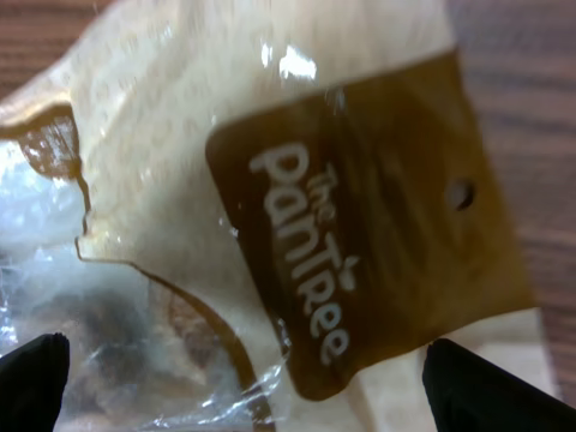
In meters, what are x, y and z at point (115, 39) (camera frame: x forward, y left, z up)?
(0.096, 0.045, 0.046)

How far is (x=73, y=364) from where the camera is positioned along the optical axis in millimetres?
111

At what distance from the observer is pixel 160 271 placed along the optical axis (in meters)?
0.096

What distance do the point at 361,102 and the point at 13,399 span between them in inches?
3.75

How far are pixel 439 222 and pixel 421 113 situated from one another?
2.7cm

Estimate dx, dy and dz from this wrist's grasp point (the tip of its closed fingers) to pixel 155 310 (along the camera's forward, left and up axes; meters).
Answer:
(0.007, 0.026, 0.009)

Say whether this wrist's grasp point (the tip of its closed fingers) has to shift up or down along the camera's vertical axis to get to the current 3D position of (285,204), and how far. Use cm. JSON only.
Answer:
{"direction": "up", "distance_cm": 3.7}

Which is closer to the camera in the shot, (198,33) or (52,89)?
(198,33)

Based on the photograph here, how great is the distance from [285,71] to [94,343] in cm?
9.3

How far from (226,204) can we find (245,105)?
22mm

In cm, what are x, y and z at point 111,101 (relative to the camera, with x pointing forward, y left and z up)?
(9.7, 4.6, 3.0)

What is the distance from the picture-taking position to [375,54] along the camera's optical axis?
0.315 ft

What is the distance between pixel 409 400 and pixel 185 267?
6.8cm

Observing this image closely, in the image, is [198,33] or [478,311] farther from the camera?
[478,311]

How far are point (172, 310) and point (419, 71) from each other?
0.283 feet

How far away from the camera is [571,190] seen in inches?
4.00

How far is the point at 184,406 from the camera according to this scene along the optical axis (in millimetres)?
103

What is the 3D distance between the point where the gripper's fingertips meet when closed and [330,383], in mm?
21

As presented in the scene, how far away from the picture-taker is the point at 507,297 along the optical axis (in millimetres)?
108

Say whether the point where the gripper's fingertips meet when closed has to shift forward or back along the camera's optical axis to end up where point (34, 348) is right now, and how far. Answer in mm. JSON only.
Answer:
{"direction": "back", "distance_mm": 17}

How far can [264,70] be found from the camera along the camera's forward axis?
85mm

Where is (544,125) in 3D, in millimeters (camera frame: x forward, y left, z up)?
(99, -61, 22)

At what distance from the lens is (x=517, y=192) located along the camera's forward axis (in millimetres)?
104

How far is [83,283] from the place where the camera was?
0.352 feet

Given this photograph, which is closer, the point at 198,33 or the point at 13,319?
the point at 198,33
